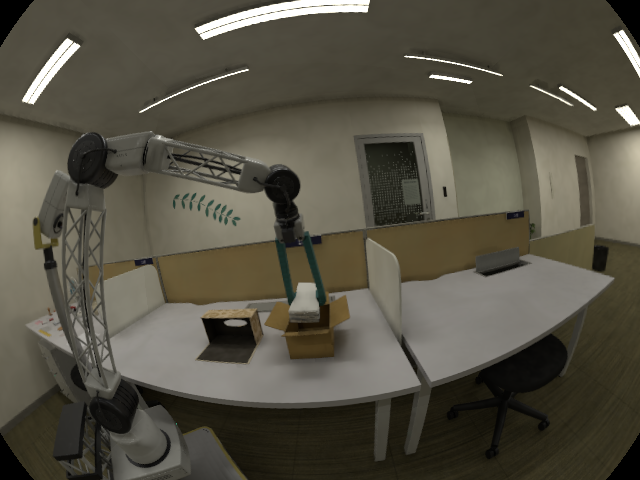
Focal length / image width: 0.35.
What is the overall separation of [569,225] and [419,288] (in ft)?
16.517

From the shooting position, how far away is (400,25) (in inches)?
45.01

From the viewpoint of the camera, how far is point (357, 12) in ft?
3.382

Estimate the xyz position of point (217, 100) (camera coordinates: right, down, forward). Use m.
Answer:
(-1.181, -1.607, 2.061)

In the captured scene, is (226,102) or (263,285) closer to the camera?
(263,285)

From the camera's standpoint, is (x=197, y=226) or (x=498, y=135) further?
(x=498, y=135)

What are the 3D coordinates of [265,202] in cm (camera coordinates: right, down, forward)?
(-67.9, -46.7, 272.4)

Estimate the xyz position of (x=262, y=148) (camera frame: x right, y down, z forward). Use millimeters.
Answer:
(-731, -1163, 2639)

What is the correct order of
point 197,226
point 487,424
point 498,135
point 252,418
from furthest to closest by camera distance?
point 498,135 → point 197,226 → point 252,418 → point 487,424

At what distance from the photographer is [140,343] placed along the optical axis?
2.449 feet

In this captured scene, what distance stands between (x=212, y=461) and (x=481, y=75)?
392.3 centimetres

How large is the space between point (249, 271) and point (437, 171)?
2637mm

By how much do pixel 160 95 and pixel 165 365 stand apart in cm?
242.2

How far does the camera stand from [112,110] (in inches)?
54.38

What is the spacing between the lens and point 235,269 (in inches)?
51.23

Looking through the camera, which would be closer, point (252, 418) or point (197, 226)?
point (252, 418)

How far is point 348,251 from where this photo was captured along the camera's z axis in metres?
1.275

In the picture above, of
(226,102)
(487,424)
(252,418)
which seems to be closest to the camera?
(487,424)

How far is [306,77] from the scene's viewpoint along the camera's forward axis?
196.2 centimetres

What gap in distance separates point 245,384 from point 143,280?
1106mm

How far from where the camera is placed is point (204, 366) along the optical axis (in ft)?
2.082

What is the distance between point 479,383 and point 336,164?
2.635 meters

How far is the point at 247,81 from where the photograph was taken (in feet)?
6.038
